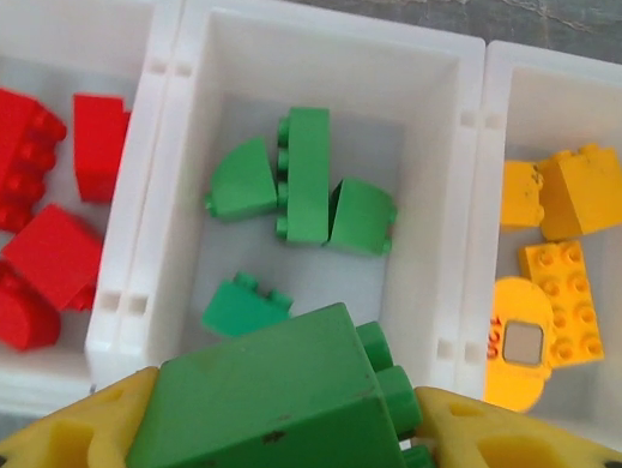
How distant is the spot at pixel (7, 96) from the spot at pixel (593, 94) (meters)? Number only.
0.260
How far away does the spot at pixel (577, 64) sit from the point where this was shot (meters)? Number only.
0.191
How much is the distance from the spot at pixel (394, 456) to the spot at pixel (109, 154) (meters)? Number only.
0.166
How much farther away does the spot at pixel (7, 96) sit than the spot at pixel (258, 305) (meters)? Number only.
0.032
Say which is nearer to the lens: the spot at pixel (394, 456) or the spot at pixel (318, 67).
spot at pixel (394, 456)
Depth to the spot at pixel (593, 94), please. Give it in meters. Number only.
0.200
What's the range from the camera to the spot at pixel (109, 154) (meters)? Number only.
0.186
